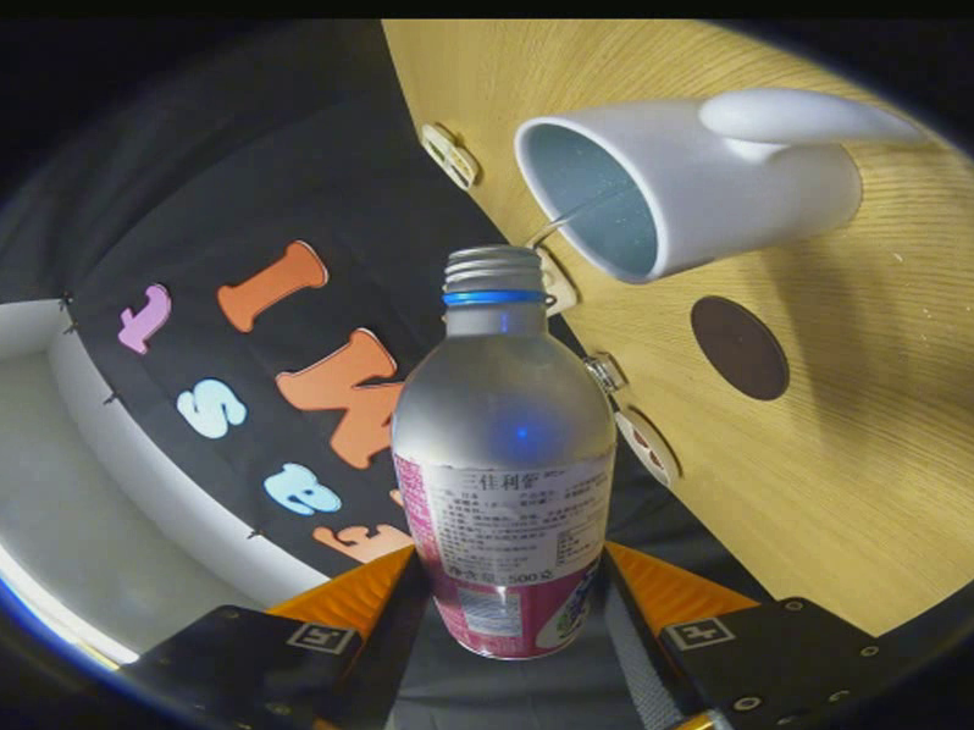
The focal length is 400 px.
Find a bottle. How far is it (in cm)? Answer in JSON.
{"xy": [502, 419], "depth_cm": 9.0}
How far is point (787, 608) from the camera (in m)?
0.07
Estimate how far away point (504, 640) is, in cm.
11.2
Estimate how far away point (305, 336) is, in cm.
68.7
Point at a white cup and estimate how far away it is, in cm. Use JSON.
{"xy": [735, 165], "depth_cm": 6.1}
